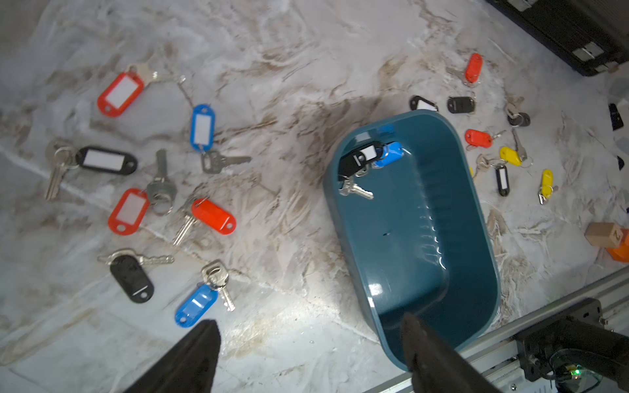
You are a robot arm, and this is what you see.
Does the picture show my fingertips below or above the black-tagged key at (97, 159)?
below

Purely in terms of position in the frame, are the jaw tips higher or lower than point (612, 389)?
higher

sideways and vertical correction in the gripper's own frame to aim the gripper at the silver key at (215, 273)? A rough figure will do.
left 10cm; down 8cm

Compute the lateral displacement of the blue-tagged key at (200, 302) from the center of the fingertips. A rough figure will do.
left 12cm

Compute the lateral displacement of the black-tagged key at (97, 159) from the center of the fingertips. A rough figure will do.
left 20cm

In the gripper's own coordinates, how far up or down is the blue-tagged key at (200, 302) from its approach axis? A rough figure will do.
down 10cm

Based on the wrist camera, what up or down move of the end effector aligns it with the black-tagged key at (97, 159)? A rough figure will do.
up 3cm

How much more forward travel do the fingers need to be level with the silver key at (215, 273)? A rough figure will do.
12cm

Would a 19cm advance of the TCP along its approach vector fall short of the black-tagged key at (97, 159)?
nope

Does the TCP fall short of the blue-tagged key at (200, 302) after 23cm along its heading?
nope

